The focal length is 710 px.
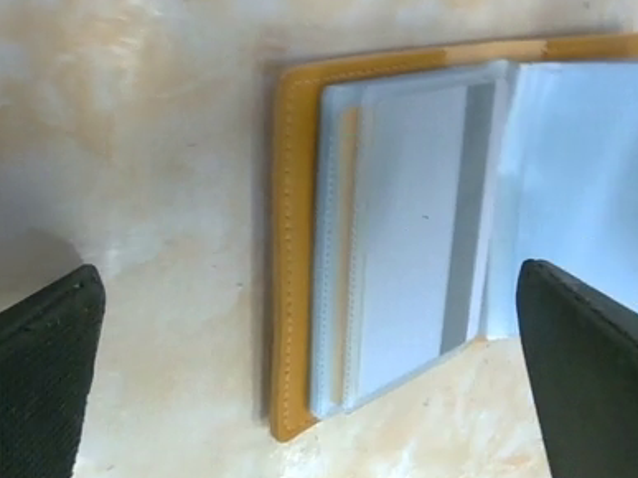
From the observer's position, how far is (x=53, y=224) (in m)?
0.14

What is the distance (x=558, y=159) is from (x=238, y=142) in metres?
0.11

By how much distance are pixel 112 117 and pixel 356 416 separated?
0.13 m

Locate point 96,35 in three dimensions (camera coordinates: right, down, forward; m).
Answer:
(-0.044, -0.040, 0.137)

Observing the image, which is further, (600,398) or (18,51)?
(18,51)

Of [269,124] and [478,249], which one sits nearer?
[269,124]

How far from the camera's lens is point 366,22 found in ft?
0.58

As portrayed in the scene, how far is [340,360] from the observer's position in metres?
0.20

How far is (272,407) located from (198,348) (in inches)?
1.20

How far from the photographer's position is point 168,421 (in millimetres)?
182

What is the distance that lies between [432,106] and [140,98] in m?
0.08

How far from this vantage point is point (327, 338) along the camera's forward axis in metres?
0.19

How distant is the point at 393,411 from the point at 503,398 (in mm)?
64

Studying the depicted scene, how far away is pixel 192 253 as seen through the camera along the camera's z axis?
16.9 cm

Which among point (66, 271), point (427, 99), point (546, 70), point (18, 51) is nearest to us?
point (18, 51)

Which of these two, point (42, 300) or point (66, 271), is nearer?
point (42, 300)

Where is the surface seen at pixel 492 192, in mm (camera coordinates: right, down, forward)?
(52, -14, 216)

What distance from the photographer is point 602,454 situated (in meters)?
0.11

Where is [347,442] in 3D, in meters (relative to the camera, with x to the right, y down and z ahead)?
(0.009, 0.064, 0.231)

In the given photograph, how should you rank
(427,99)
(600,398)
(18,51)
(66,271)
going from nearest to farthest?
(600,398), (18,51), (66,271), (427,99)

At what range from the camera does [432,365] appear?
22.7 centimetres

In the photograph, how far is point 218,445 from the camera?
0.645 feet

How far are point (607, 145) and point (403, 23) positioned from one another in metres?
0.08
